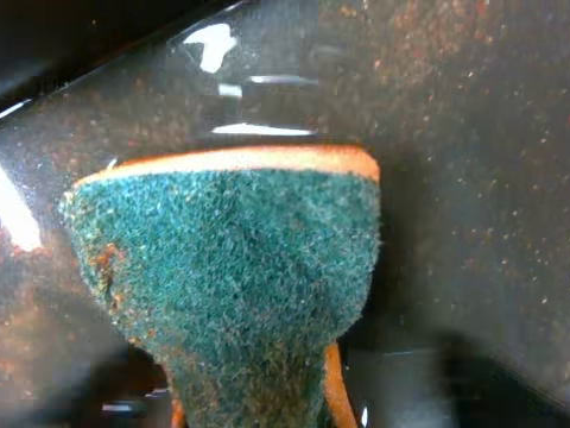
Q1. Estimate depth: the glossy black tray at column 513, row 178. Tell me briefly.
A1. Roughly 96 millimeters from the viewpoint.

Q2. Estimate the camera's range to the point at column 177, row 373. Tell me briefly.
A2. The depth is 79 millimeters.

Q3. Measure the straight-line distance from the point at column 485, row 145 to the point at column 166, row 205. Tell me briefly.
A3. Estimated: 77 millimeters.

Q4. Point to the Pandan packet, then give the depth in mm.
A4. I don't see the Pandan packet anywhere in the frame.

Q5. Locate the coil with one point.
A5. I can't tell, because I don't see any coil.

